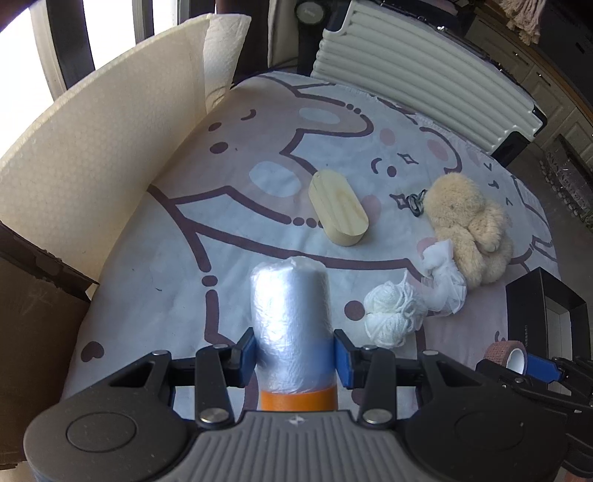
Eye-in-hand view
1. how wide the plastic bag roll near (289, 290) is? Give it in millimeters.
38 millimeters
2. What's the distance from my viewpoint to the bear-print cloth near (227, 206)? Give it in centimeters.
29.6 centimeters
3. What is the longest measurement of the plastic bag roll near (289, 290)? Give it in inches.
2.5 inches
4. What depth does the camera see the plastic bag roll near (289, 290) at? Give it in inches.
5.0 inches
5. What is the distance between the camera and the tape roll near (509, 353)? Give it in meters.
0.165 meters
